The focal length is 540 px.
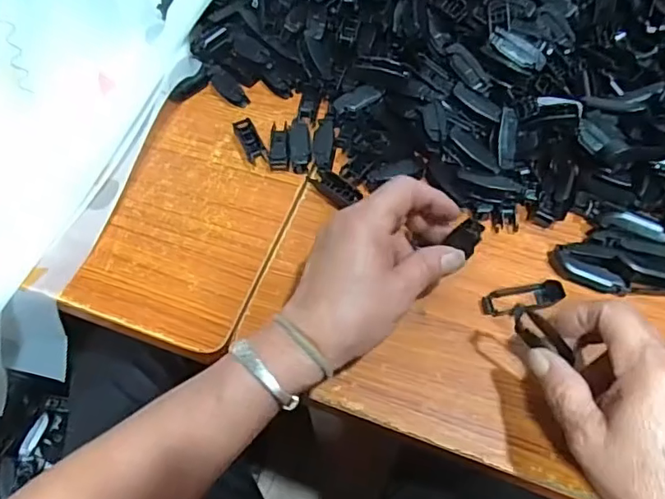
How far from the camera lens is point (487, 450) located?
0.346 meters

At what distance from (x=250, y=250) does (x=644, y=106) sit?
331mm

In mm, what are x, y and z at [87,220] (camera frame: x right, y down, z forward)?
(-203, -24, 441)

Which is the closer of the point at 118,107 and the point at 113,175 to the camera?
the point at 113,175

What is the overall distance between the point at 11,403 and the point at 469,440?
60.2 centimetres

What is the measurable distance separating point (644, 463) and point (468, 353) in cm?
13.7

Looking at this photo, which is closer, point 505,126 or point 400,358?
point 400,358

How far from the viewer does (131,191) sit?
1.495ft

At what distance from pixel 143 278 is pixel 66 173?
0.480 ft

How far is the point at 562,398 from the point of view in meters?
0.296

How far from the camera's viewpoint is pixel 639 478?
0.255 metres

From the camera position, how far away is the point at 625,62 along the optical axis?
1.514ft

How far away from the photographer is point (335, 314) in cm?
30.4

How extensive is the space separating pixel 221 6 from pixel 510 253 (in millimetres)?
354

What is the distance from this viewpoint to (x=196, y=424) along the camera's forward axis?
0.287 m

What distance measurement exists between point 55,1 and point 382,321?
0.397 meters

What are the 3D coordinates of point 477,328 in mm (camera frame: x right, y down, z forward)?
(104, 57, 387)

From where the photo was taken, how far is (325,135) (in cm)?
46.0

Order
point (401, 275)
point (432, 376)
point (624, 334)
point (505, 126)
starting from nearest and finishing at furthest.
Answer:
1. point (624, 334)
2. point (401, 275)
3. point (432, 376)
4. point (505, 126)

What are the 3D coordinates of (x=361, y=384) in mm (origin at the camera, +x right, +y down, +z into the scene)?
(20, 93, 370)

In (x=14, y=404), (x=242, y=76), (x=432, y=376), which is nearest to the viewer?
(x=432, y=376)

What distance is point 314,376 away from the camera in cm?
30.6

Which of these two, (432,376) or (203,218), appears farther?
(203,218)
